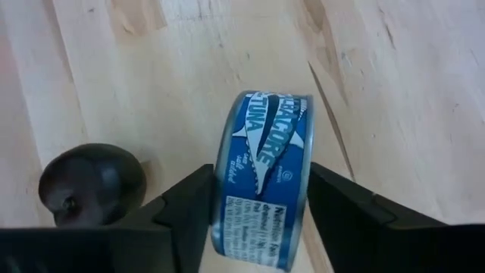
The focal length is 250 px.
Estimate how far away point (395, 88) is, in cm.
16.1
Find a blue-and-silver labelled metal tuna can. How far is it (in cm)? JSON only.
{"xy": [265, 151], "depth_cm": 8.9}
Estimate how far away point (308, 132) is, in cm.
9.1
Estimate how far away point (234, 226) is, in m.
0.09
